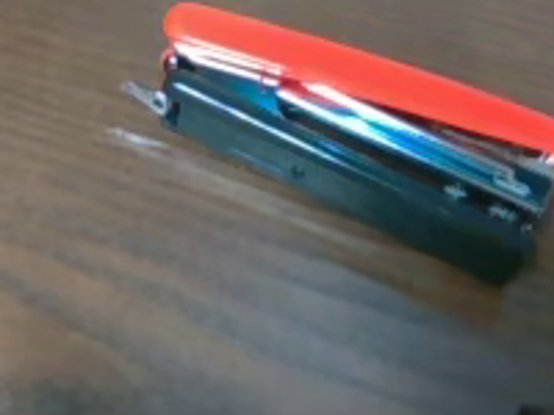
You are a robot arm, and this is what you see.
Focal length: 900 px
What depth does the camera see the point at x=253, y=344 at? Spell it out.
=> twenty-one centimetres
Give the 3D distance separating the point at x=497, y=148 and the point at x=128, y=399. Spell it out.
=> ten centimetres
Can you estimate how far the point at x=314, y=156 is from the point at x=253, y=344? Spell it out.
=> five centimetres
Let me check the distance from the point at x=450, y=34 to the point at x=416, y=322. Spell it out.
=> nine centimetres
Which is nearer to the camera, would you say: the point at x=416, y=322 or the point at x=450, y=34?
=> the point at x=416, y=322
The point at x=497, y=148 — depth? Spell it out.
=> twenty-three centimetres
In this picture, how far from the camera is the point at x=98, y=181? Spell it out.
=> twenty-three centimetres
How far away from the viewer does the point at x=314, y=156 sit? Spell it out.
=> twenty-two centimetres
